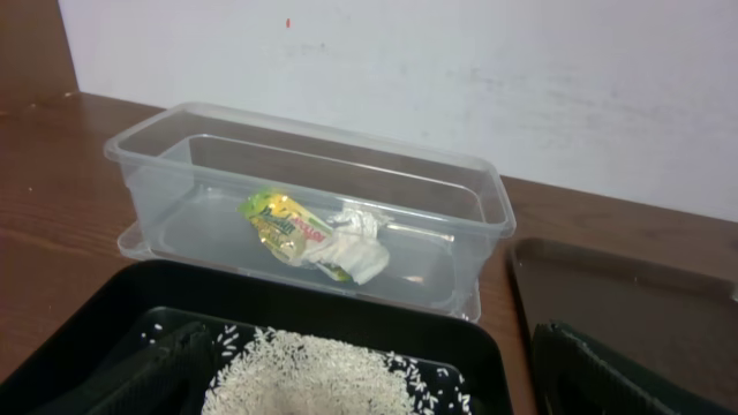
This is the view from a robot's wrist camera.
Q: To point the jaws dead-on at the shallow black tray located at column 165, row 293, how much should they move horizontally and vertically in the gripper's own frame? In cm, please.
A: You'd move 15.6 centimeters to the left and 11.0 centimeters down.
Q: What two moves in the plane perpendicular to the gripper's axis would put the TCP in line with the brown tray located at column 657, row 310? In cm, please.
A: Aligning the claw with the brown tray located at column 657, row 310 in the end effector's frame takes 29.5 centimeters to the right and 19.1 centimeters down.
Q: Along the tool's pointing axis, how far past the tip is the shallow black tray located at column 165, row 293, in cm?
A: About 15.4 centimeters, forward only.
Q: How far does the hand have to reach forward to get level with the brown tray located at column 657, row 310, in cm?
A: The brown tray located at column 657, row 310: 22.6 centimeters.
